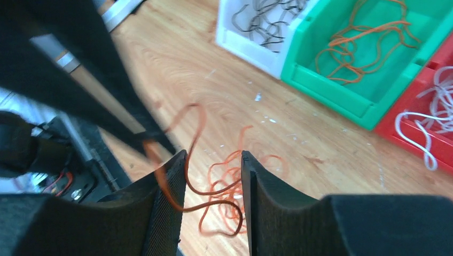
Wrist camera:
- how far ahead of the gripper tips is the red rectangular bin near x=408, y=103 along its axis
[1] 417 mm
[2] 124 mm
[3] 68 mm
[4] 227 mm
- [3] 68 mm
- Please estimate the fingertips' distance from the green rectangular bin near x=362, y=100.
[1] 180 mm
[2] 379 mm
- [1] 180 mm
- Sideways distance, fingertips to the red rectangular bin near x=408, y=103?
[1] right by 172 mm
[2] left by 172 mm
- [1] right by 172 mm
